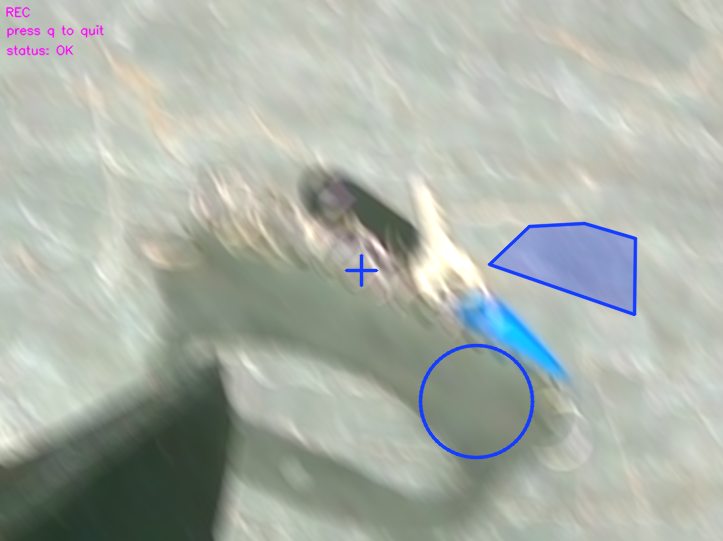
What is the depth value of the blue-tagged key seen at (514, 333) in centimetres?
37.9 centimeters
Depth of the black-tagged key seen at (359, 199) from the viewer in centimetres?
39.3 centimeters
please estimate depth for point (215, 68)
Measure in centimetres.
41.1 centimeters
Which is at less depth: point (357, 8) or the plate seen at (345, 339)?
the plate seen at (345, 339)
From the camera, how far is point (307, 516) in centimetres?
34.2 centimeters
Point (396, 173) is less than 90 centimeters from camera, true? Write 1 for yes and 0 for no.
1
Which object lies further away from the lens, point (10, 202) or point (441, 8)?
point (441, 8)
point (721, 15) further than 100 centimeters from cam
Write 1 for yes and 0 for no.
0
